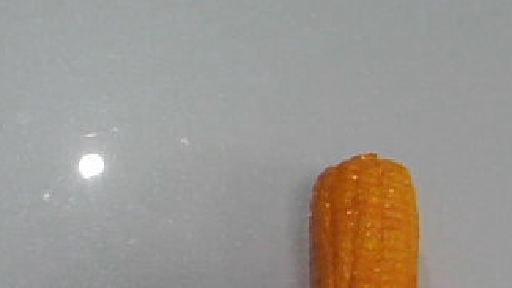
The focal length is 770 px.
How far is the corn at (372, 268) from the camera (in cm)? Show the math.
True size ≈ 4.0 cm
Edge pixels: (312, 269), (416, 268)
Apparent size = √((416 − 312)² + (269 − 268)²) = 104 px
Depth = focal length × true size ÷ apparent size = 770 × 4.0 ÷ 104 = 29.6 cm
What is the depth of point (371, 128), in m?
0.371
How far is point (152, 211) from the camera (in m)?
0.357
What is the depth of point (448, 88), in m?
0.379
